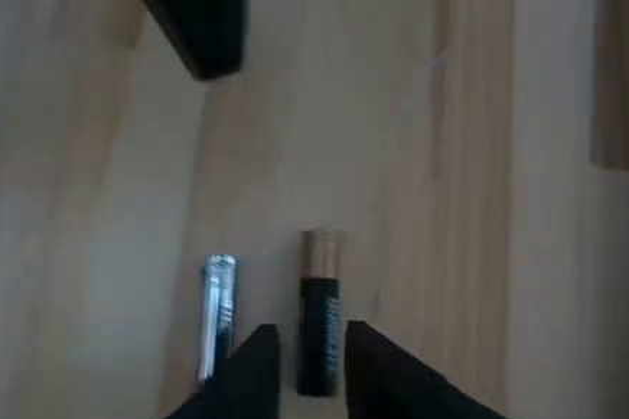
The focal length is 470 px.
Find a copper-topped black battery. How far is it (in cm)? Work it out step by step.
Position in the image: (319, 288)
Edge pixels: (317, 396), (323, 230)
Size in pixels = √((323 - 317)² + (396 - 230)²) = 166 px
True size ≈ 4.3 cm
Distance = focal length × true size / size in pixels = 470 × 4.3 / 166 = 12.2 cm
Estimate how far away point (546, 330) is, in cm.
12.7
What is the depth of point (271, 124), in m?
0.134
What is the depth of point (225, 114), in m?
0.134
